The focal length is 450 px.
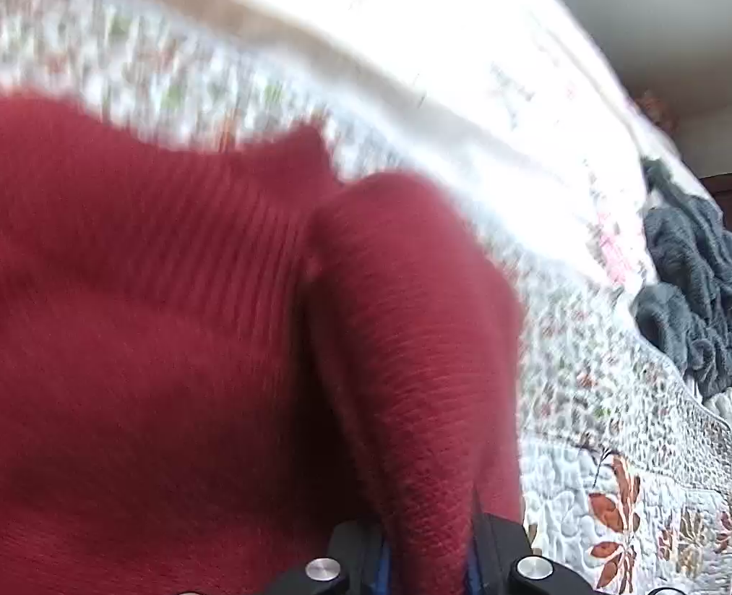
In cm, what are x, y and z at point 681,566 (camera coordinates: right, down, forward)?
(50.5, 42.2, 48.4)

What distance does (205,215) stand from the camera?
0.16 m

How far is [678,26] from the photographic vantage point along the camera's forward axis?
1.08 m

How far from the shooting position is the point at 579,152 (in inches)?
21.88

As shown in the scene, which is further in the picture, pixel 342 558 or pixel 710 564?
pixel 710 564

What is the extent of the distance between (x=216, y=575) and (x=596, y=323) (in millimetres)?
408

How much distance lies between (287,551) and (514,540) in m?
0.09

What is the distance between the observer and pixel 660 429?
471 millimetres

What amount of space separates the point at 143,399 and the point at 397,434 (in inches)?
3.17

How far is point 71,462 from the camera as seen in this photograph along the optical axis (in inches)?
4.01

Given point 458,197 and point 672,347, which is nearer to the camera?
point 458,197

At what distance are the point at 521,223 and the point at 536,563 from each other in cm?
34.8

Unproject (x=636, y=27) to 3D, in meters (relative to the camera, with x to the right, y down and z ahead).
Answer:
(0.884, -1.011, 1.139)

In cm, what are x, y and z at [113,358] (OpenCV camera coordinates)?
(-7.9, 1.5, 12.1)

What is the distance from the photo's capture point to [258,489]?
0.14 m

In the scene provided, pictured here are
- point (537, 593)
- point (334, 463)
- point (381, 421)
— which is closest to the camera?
point (537, 593)

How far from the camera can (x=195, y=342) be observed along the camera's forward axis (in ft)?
0.47

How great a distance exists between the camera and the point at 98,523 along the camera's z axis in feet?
0.33

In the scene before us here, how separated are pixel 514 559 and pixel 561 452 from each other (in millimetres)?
294

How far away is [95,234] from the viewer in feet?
0.43

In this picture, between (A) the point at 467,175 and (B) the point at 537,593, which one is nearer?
(B) the point at 537,593

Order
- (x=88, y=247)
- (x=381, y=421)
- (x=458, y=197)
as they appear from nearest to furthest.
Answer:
(x=381, y=421), (x=88, y=247), (x=458, y=197)

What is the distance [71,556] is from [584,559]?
36.4 centimetres
